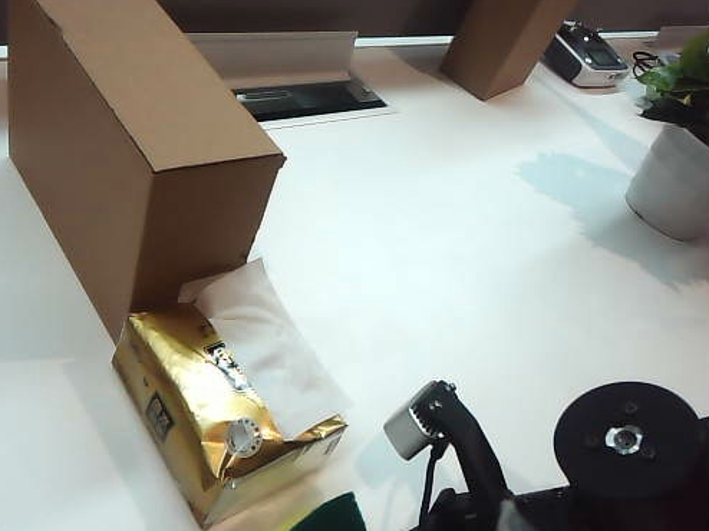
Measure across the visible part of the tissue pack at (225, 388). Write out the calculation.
Real span ≈ 13.8 cm
Opposite edges: (180, 304), (279, 487)
Apparent span = √((279 - 180)² + (487 - 304)²) = 208 px
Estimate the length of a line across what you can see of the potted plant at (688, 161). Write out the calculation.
Real span ≈ 26.3 cm
Opposite edges: (688, 42), (688, 238)
Apparent span = 238 - 42 = 196 px
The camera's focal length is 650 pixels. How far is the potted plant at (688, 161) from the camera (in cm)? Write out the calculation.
Depth = focal length × real span / apparent span = 650 × 26.3 / 196 = 87.2 cm
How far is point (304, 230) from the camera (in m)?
0.648
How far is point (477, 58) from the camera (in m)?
1.001
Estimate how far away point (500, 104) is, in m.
1.040
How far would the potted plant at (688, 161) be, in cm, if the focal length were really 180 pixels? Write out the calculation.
Depth = focal length × real span / apparent span = 180 × 26.3 / 196 = 24.2 cm
